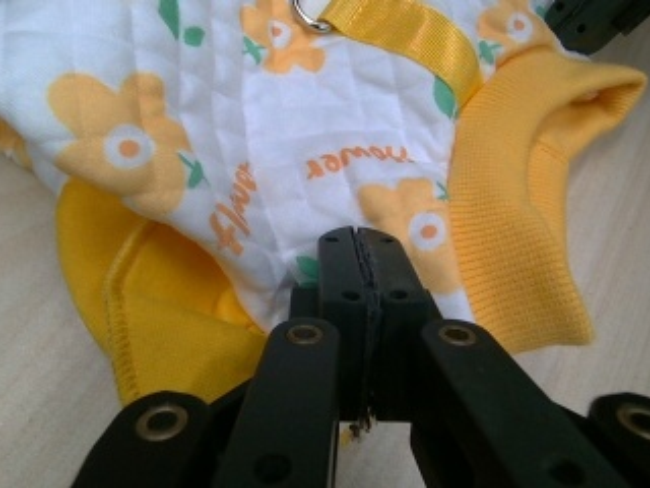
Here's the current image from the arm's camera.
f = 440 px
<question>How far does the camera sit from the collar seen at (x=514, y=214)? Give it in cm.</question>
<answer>10.0 cm</answer>
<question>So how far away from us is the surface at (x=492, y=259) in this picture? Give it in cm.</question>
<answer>10.1 cm</answer>
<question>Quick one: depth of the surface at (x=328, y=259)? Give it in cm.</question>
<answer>9.1 cm</answer>
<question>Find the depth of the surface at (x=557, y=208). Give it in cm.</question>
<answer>11.7 cm</answer>
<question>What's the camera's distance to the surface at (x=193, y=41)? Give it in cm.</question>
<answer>10.9 cm</answer>
